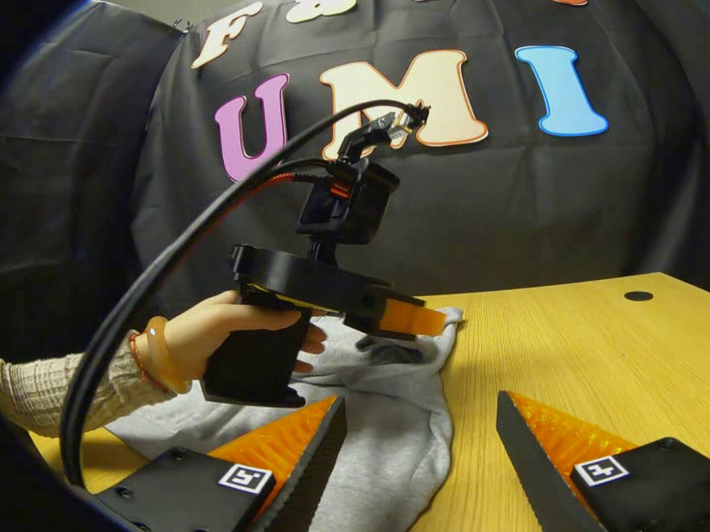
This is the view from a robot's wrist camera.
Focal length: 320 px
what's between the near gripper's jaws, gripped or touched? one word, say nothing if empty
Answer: Nothing
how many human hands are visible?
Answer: One hand is visible.
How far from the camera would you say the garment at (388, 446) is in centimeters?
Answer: 20.6 cm
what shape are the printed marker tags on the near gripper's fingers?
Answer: The marker tags are square.
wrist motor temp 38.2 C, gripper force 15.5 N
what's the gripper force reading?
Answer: 15.5 N
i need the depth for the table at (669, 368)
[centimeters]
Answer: 17.7 cm
